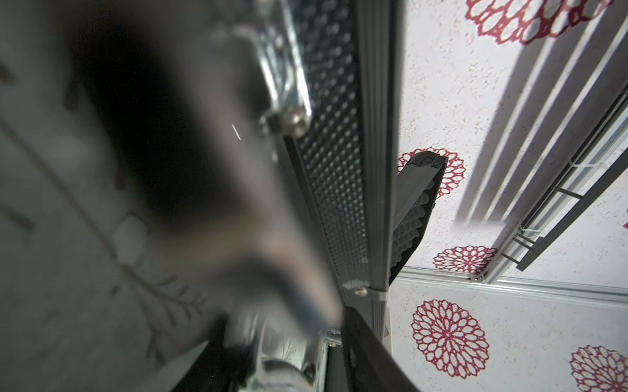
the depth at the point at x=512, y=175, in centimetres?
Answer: 46.3 centimetres
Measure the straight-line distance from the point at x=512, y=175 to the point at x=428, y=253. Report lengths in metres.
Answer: 0.364 metres
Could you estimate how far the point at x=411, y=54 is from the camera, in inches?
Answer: 13.7 inches
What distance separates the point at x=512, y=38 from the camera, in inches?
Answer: 12.0 inches
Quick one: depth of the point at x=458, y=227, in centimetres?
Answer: 62.1 centimetres
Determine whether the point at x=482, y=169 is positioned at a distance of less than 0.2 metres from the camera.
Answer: no
